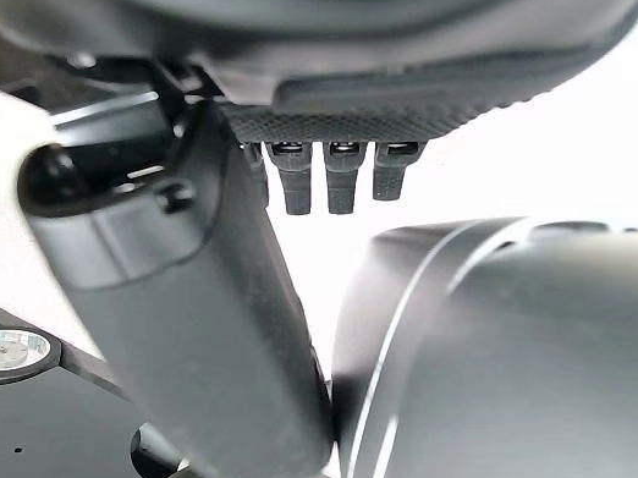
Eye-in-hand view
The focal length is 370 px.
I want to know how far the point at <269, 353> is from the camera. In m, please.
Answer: 0.077 m
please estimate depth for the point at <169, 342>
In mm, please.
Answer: 68 mm
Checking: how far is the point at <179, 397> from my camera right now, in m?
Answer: 0.074 m
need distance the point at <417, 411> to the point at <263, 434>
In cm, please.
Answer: 3.9 cm
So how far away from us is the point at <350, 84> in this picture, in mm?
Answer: 67 mm
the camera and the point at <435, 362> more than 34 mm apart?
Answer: yep
